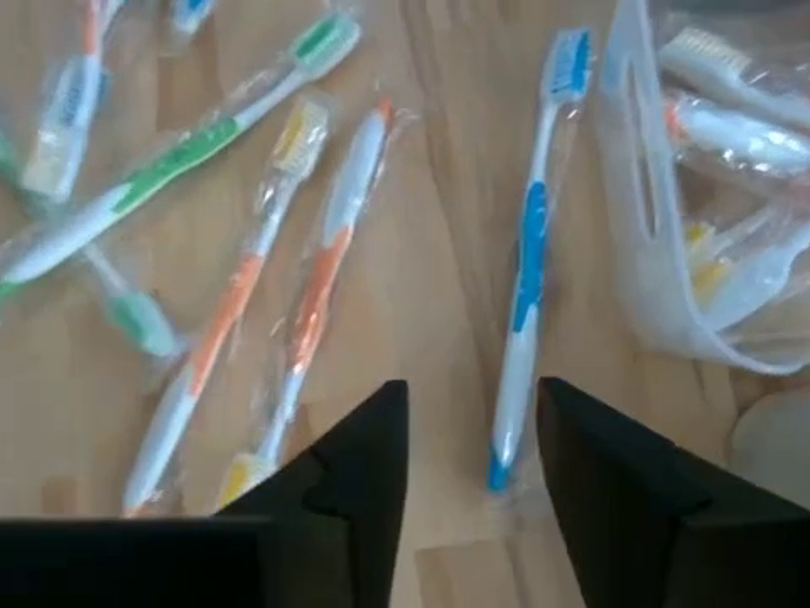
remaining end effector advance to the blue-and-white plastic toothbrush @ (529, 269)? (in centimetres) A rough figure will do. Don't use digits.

eleven centimetres

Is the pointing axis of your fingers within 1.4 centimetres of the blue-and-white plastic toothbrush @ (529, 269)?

nope

